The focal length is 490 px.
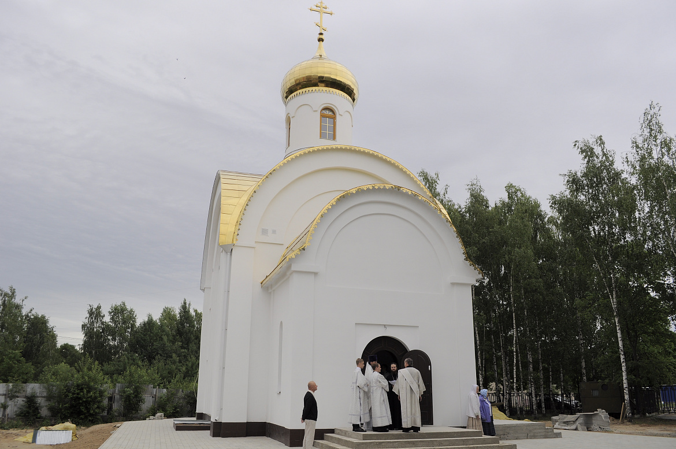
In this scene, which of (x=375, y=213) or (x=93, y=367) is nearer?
(x=375, y=213)

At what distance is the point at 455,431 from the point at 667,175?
11.7 meters

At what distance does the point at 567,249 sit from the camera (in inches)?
785

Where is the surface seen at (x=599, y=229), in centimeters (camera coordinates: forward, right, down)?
(1714, 911, 18)

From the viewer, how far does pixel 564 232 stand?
60.6ft

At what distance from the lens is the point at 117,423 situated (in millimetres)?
15336

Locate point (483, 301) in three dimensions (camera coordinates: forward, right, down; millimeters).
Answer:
(20672, 6103, 3228)

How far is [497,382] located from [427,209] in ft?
40.8

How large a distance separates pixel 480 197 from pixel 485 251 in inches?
116

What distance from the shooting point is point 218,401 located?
10.8 metres

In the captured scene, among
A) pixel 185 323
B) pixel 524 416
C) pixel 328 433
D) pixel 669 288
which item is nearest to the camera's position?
pixel 328 433

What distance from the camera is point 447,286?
10789mm

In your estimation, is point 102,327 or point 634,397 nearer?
point 634,397

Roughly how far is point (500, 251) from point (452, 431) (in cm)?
1242

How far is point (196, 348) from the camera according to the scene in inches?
1411

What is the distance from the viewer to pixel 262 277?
1156cm

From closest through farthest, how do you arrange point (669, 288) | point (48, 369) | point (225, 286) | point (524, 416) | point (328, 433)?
point (328, 433)
point (225, 286)
point (669, 288)
point (524, 416)
point (48, 369)

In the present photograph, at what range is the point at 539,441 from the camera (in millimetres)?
10094

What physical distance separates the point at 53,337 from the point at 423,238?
113 feet

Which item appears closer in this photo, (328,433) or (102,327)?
(328,433)

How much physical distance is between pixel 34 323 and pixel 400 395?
115ft

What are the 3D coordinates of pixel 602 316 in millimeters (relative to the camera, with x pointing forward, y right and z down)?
(18203, 9777, 3398)

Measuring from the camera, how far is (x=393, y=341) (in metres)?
10.1
